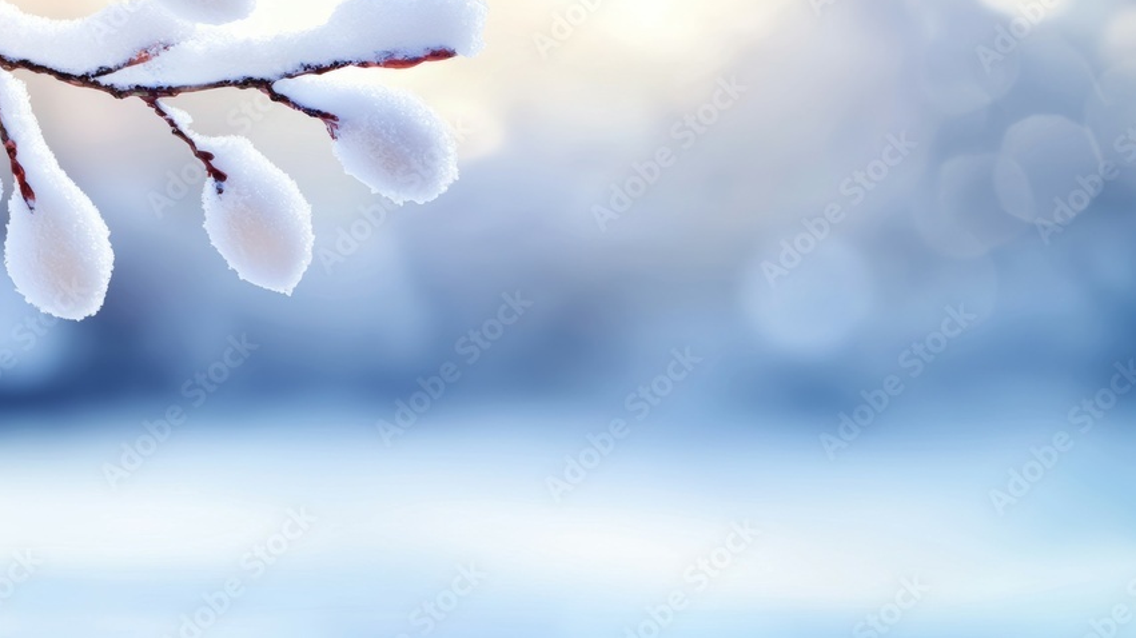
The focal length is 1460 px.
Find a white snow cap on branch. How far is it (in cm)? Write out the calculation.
Location: (329, 43)
Edges: (104, 80), (483, 11)
Size in the image = √((483 − 104)² + (80 − 11)²) = 385 px
Real size ≈ 7.1 cm
Depth = focal length × real size / size in the image = 1460 × 7.1 / 385 = 26.9 cm
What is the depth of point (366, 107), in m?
0.277
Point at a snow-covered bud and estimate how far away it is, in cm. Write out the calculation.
Location: (51, 222)
Edges: (6, 72), (80, 318)
Size in the image = √((80 − 6)² + (318 − 72)²) = 257 px
Real size ≈ 5.0 cm
Depth = focal length × real size / size in the image = 1460 × 5.0 / 257 = 28.4 cm
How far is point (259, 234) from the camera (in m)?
0.284
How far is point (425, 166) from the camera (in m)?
0.277
